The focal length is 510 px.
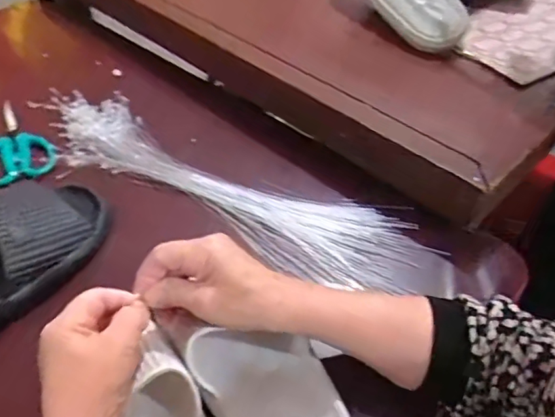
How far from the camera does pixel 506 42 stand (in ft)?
2.345

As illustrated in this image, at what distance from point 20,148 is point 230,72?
287 mm

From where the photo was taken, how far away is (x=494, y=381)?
1.285 ft

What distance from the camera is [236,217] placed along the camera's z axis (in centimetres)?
58.9

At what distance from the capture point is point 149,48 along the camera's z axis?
85.9cm

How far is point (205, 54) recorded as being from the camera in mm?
750

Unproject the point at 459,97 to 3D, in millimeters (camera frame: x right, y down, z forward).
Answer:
(229, -139, 633)

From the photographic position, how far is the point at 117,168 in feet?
2.069

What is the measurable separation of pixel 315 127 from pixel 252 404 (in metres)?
0.351

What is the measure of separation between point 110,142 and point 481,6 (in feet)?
1.943

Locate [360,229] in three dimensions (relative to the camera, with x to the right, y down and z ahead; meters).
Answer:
(0.093, 0.024, 0.567)

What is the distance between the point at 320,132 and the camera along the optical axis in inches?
25.26

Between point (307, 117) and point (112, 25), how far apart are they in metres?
0.456

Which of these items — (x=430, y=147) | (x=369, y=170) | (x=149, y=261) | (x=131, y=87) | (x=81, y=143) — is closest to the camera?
(x=149, y=261)

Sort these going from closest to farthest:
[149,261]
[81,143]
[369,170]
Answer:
[149,261] → [369,170] → [81,143]

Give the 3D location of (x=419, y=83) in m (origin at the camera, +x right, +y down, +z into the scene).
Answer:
(0.182, -0.160, 0.652)

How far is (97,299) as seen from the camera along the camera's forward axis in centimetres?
37.9

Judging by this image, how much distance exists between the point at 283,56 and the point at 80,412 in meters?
0.510

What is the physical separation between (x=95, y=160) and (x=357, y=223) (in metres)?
0.328

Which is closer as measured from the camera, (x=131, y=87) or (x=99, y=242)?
(x=99, y=242)

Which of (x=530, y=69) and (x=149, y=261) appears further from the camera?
(x=530, y=69)

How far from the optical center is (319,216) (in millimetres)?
581

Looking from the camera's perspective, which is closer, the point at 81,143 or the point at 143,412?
the point at 143,412
